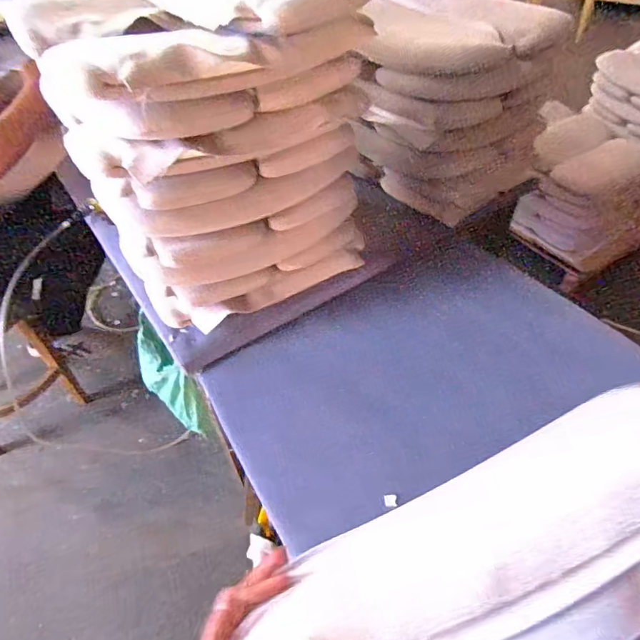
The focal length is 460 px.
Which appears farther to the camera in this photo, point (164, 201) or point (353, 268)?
point (353, 268)

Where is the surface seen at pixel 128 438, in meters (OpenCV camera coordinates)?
(-0.766, 0.475, 1.893)

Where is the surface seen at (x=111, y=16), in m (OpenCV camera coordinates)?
(-0.305, -0.447, 0.672)

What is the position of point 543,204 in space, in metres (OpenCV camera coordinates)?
(1.020, -0.526, 2.035)

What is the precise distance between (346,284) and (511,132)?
1.770 ft

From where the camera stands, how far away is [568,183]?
1.899m

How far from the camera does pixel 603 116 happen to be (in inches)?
81.86

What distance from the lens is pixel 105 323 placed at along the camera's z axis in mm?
2053

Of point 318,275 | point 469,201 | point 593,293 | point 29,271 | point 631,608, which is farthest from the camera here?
point 593,293

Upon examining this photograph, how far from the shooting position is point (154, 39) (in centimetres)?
63.4

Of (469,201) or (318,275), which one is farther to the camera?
(469,201)

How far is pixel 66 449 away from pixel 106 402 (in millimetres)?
223

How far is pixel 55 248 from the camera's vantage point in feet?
4.790

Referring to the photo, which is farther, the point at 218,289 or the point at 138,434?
the point at 138,434

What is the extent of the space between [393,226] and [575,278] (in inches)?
52.51

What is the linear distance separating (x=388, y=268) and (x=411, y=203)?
0.228 m

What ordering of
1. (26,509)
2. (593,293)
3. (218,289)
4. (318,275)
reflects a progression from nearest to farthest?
1. (218,289)
2. (318,275)
3. (26,509)
4. (593,293)

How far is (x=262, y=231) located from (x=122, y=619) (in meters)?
1.227

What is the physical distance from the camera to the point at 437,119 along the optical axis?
3.268 feet

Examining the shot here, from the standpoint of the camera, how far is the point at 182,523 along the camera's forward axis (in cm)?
152.0

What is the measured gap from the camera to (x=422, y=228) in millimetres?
1115

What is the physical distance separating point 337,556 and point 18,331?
138.7 cm

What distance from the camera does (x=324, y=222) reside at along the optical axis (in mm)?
926
